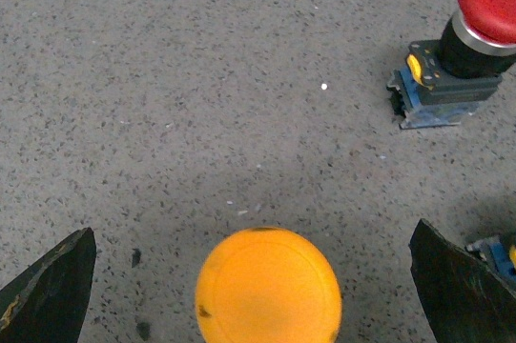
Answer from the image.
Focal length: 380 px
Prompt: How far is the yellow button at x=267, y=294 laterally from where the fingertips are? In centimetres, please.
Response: Right: 0.5 cm.

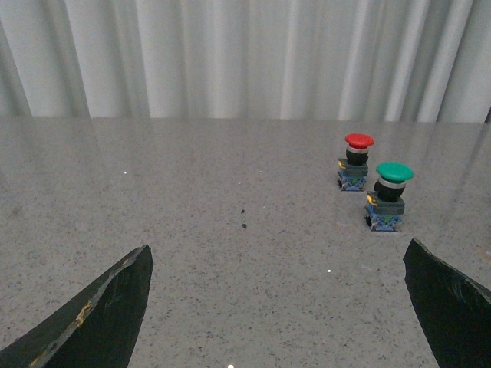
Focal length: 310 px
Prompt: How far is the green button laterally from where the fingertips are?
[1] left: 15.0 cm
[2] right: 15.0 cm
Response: 2

